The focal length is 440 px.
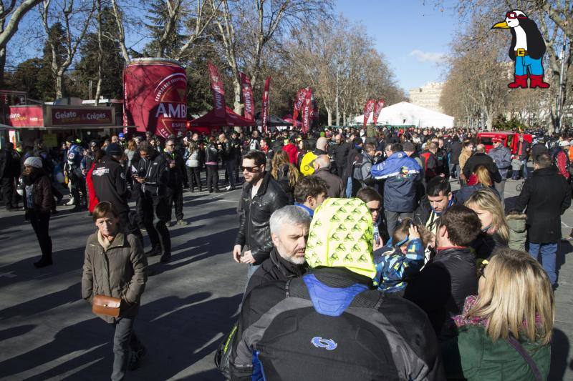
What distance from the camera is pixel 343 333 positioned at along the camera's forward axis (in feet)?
4.68

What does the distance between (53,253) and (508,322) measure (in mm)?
7357

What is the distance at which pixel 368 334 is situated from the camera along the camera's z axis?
1.41 metres

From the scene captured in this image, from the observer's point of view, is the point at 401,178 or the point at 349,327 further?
the point at 401,178

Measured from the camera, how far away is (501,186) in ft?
31.6

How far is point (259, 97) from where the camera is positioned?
4988 cm

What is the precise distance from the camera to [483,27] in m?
15.4

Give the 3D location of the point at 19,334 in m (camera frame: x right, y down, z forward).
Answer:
(-2.77, 1.50, 4.57)

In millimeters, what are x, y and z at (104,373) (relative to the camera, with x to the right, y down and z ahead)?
(-1598, 1607, 3855)

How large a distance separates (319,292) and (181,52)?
77.1 feet

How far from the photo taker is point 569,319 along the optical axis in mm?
4934

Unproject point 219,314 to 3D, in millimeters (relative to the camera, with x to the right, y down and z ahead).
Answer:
(-768, 1429, 5043)

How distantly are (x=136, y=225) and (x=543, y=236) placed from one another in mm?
5727

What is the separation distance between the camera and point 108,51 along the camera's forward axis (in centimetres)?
3047

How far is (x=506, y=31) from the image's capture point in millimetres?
18719

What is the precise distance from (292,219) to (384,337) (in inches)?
45.6

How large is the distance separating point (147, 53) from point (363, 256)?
37974 mm

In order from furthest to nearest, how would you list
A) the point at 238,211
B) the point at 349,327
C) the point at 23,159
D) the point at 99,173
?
the point at 23,159 → the point at 99,173 → the point at 238,211 → the point at 349,327

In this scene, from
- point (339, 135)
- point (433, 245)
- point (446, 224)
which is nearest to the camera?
point (446, 224)

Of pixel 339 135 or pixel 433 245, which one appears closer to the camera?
pixel 433 245

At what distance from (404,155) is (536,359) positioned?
461cm

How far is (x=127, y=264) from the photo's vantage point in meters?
3.59

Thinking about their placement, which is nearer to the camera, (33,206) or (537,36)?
(33,206)
